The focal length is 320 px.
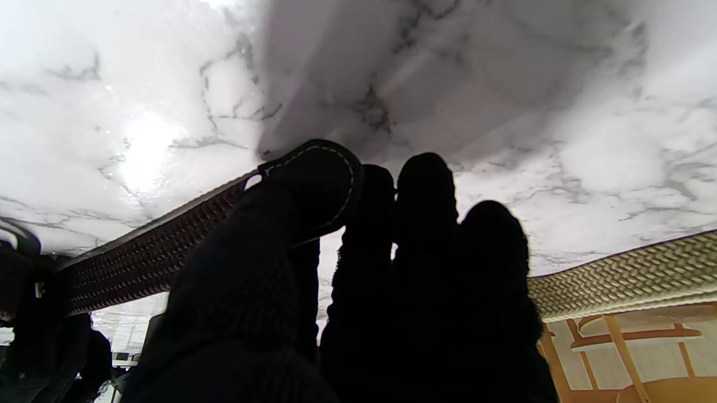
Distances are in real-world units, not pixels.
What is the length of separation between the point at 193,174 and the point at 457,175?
10.6 cm

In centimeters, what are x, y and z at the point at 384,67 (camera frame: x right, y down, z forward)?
(0.7, -3.6, 8.7)

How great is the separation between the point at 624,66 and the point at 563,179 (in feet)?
0.184

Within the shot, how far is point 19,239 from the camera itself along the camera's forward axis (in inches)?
6.91

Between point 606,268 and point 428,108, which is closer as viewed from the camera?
point 428,108

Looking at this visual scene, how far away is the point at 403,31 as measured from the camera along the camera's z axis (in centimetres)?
7.8

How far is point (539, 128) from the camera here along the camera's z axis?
0.108 metres

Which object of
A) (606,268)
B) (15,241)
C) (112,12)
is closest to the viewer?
(112,12)

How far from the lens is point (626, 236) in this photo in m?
0.186

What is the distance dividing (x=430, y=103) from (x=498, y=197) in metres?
0.071

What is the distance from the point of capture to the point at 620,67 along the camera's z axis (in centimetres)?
8.8

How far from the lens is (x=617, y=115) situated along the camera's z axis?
0.339 feet

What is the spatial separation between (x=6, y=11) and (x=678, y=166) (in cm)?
21.7

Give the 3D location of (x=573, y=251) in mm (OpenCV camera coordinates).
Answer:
(140, 33, 207)

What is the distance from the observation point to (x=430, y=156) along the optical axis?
3.95 inches

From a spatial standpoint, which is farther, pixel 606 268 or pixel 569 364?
pixel 569 364

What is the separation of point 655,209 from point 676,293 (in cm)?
6.7

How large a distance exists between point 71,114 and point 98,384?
254 mm

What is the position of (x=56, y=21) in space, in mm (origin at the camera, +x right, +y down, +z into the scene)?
(-70, -42, 73)

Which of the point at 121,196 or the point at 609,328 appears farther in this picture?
the point at 609,328

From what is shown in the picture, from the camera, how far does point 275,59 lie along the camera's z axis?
0.274 feet

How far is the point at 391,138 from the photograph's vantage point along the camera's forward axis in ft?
0.363

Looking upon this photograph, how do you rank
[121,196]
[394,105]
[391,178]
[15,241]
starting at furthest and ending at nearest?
[15,241] → [121,196] → [391,178] → [394,105]
